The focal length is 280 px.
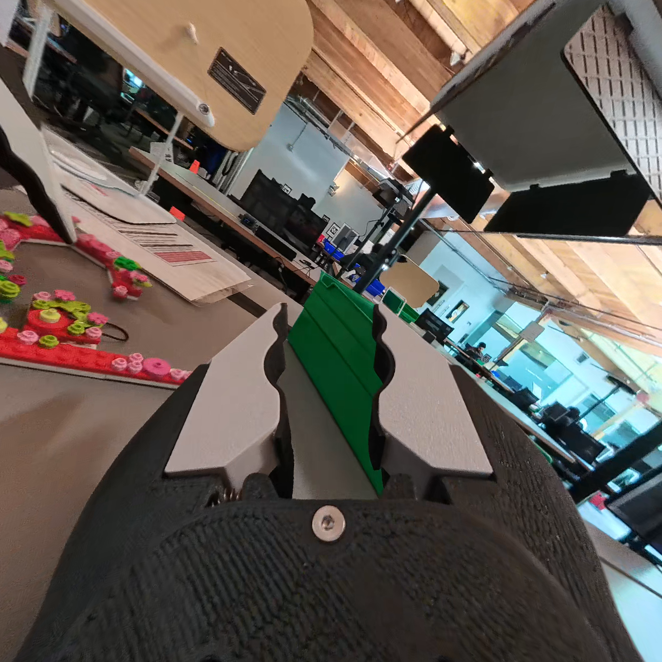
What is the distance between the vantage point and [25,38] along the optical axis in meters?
2.686

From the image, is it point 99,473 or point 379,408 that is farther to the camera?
point 99,473

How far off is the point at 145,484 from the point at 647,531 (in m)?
1.667

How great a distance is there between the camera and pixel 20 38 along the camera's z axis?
2649mm

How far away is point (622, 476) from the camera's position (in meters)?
3.954

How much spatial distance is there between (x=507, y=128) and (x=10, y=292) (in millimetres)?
531

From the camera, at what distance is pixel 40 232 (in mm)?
211

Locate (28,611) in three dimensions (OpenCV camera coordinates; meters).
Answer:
(-0.093, 0.086, 0.085)

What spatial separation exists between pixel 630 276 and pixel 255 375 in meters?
6.794

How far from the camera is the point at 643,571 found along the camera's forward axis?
2.511 feet

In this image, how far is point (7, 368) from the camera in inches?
5.30

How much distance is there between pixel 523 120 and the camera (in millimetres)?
343

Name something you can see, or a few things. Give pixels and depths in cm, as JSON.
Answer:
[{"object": "green box", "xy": [337, 358], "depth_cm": 30.0}]

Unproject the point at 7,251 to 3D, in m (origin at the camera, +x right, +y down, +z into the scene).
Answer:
(-0.201, -0.050, 0.173)

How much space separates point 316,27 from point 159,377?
6351mm

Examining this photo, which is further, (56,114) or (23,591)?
(56,114)

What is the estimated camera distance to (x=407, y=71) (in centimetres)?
360.1

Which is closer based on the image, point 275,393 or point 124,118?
point 275,393
